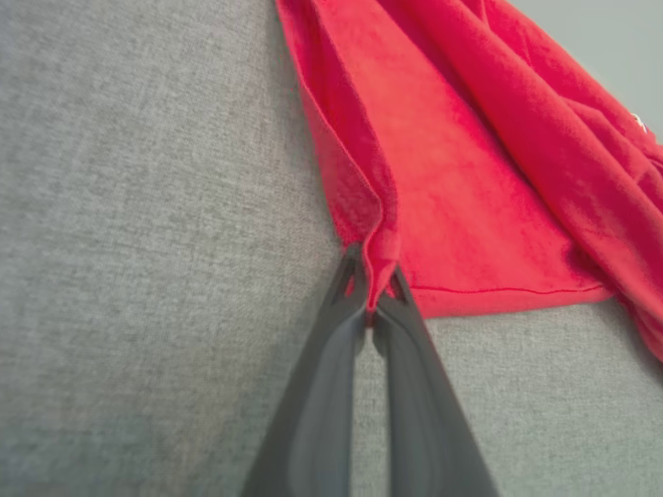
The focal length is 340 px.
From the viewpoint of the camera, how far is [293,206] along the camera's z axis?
110mm

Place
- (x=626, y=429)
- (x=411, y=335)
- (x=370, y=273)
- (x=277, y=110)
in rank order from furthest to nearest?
(x=626, y=429)
(x=277, y=110)
(x=370, y=273)
(x=411, y=335)

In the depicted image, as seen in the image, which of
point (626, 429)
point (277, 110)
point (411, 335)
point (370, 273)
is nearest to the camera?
point (411, 335)

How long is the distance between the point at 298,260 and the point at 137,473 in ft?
0.21

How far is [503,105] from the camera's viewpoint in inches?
5.79

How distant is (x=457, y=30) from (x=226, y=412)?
173 millimetres

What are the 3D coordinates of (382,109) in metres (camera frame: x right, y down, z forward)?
(0.021, -0.057, 0.135)

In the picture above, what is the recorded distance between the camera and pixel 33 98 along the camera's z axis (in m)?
0.09

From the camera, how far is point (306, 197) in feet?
0.37

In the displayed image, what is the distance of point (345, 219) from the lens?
0.11 metres

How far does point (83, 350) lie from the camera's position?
80 mm

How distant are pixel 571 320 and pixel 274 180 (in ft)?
0.50

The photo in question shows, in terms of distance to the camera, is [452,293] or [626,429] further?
[626,429]

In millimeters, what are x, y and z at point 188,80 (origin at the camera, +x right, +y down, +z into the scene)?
(-45, -53, 108)

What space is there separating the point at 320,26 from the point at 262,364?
121mm

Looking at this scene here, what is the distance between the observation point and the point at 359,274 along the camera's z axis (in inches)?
3.68

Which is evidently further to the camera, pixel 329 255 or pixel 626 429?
pixel 626 429

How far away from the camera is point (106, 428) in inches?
3.10

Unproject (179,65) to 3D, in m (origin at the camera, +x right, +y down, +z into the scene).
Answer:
(-0.048, -0.058, 0.108)

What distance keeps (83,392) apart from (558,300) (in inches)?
6.72

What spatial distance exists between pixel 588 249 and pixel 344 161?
0.417 ft

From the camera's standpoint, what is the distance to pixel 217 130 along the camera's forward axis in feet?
0.35
